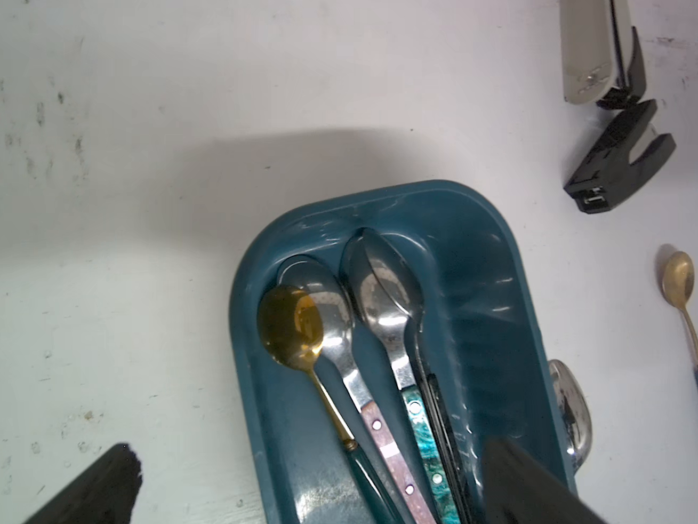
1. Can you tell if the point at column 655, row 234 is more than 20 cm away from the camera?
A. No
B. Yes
B. Yes
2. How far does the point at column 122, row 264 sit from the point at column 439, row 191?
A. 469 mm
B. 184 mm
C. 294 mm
B. 184 mm
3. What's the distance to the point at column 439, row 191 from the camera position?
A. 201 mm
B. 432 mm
A. 201 mm
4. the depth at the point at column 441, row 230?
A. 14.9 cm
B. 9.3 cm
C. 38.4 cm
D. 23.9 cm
D. 23.9 cm
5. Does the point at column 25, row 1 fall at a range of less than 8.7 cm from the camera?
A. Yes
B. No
B. No
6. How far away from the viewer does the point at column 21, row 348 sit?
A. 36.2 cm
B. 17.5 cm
B. 17.5 cm
